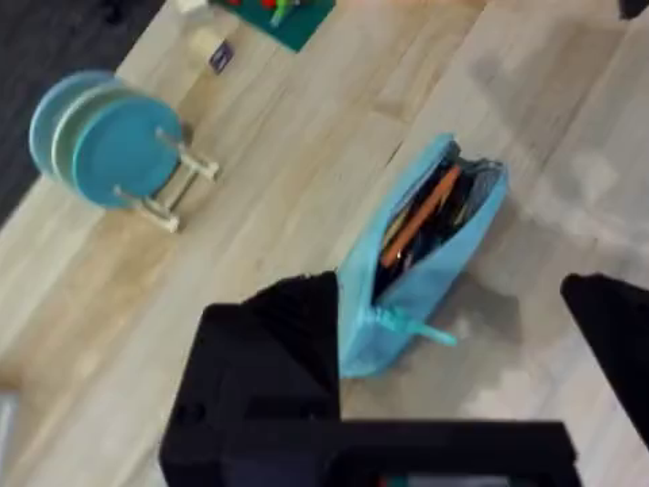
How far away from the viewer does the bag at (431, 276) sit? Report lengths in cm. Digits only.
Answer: 40.4
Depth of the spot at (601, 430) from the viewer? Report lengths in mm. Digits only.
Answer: 431
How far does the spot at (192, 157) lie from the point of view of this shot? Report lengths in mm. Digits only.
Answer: 503
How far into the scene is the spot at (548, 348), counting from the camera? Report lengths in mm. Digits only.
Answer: 449
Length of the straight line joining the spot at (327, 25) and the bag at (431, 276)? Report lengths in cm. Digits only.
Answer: 30.5
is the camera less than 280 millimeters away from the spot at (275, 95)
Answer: no
